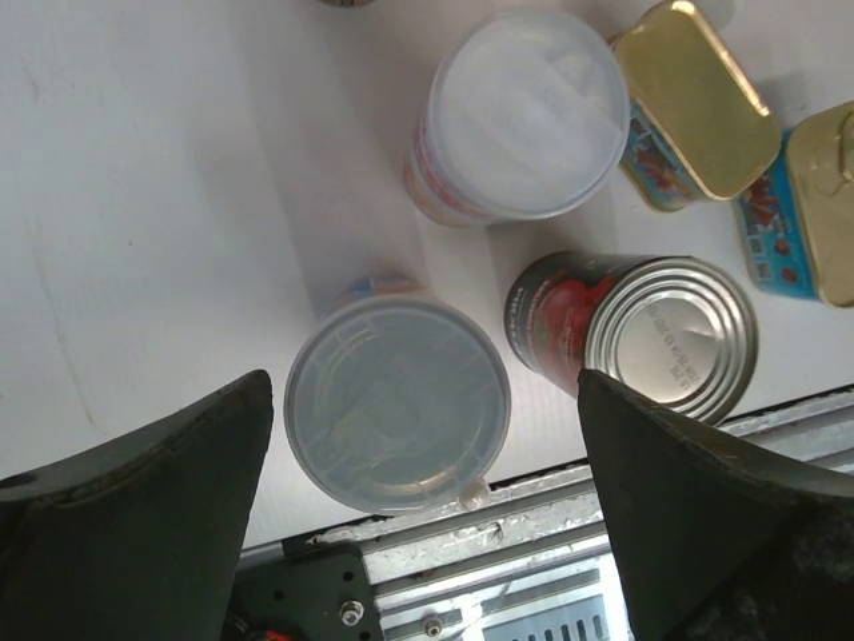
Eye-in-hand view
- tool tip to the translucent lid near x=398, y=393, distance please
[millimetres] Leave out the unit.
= 8
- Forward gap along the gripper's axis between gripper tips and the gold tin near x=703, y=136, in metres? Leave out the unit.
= 0.144
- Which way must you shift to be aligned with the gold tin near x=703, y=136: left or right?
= right
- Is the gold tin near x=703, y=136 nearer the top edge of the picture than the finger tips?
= yes
